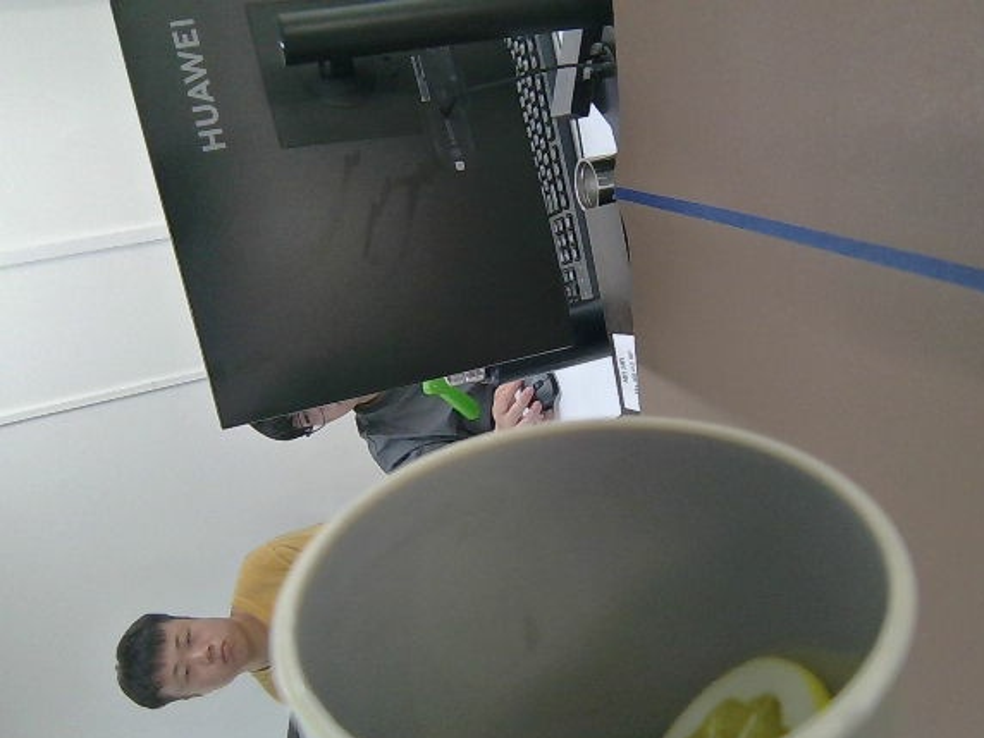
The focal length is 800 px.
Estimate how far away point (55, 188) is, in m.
2.022
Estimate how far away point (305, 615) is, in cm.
11.2
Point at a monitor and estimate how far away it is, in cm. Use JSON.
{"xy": [379, 191], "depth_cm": 67.5}
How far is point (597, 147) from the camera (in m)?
0.891
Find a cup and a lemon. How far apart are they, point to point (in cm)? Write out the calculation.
Cup: at (515, 585), depth ~ 14.3 cm
Lemon: at (738, 723), depth ~ 13.3 cm
Difference across the image ~ 4.3 cm
Depth difference = 14.3 - 13.3 = 1.0 cm
Straight-line distance = sqrt(difference across the image**2 + depth difference**2) = sqrt(4.3**2 + 1.0**2) = 4.4 cm
